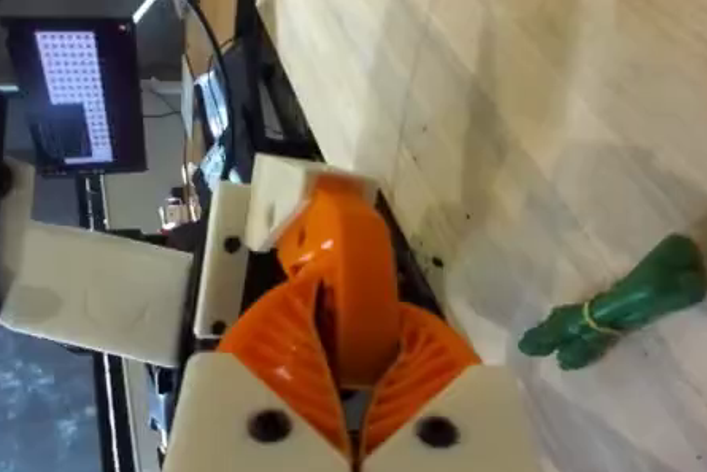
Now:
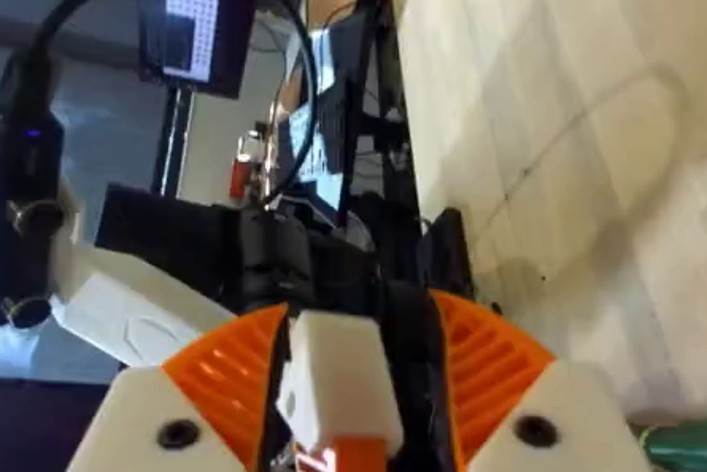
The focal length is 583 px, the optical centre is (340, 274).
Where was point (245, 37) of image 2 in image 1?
[137, 107]
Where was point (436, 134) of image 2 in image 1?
[338, 128]
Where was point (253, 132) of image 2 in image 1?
[171, 198]
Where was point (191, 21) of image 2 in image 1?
[79, 106]
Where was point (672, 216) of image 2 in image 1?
[553, 116]
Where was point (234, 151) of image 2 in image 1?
[158, 223]
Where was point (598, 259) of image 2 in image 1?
[506, 179]
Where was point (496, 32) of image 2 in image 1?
[362, 20]
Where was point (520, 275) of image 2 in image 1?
[446, 222]
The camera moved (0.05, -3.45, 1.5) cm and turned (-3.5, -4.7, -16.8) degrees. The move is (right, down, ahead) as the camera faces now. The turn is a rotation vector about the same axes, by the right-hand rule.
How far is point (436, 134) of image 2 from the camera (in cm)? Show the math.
In image 1: (338, 128)
Lens distortion: small
Without the rotation = (338, 128) rotated by (3.5, 4.7, 16.8) degrees = (434, 102)
Shift in y = 102 - 134 = -32 px
Pixels from centre = 102 - 274 = -172 px
Depth = (focal length · move down - pixels from centre · move ahead) / shift = (583 · (-3.45) - (-172) · 1.5) / (-32) = (-2011.35 - (-258)) / (-32) = -1753.35 / (-32) = 54.8 cm
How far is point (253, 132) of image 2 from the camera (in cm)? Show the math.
In image 1: (171, 198)
Lens distortion: small
Without the rotation = (171, 198) rotated by (3.5, 4.7, 16.8) degrees = (253, 125)
Shift in y = 125 - 132 = -7 px, too small to triangulate
Depth ≈ 236.8 cm
